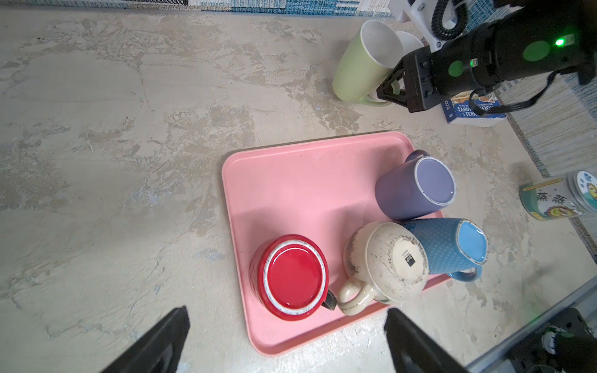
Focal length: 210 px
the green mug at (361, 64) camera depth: 344 mm
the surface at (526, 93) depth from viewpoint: 550 mm
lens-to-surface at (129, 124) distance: 327 mm
